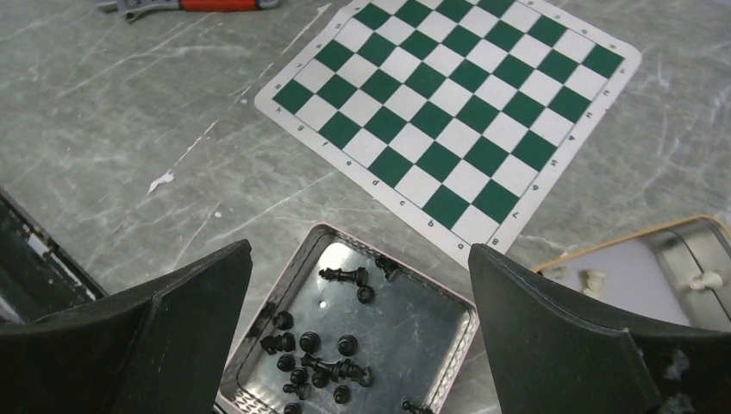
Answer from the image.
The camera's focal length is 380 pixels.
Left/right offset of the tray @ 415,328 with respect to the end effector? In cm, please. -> right 4.7
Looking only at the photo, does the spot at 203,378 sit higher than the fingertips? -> no
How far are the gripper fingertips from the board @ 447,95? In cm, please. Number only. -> 33.5
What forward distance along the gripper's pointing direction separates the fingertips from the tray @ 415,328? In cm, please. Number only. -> 5.9
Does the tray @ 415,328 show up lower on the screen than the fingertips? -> yes
